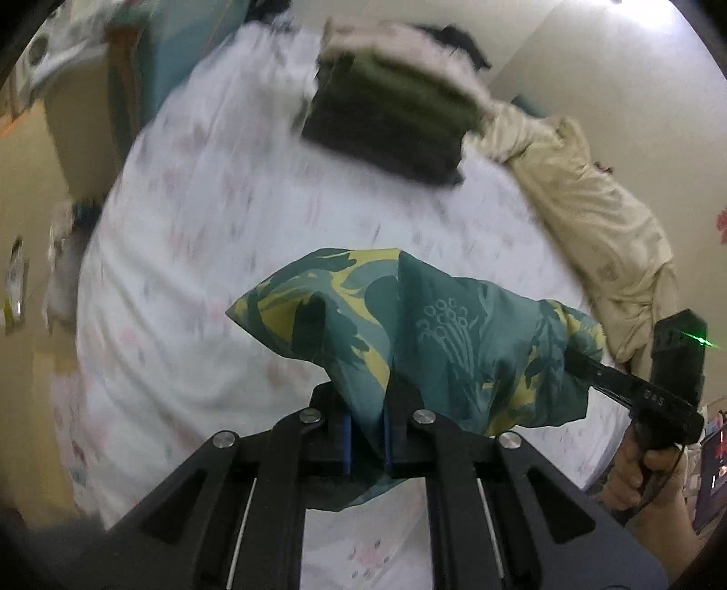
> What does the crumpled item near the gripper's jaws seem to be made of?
Soft fabric
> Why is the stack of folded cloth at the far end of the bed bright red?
The stack isn't bright red; it is mostly dark green and brownish, with a paler beige layer on top.
> Need depth of the point at <306, 77> from the camera. [cm] Return JSON.
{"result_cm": 52.4}
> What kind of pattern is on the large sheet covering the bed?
It has a faint pinkish floral print on a pale background.
> Does the spot at pixel <436, 327> appear closer to the camera than the point at <150, 388> in this picture? Return JSON.
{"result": true}
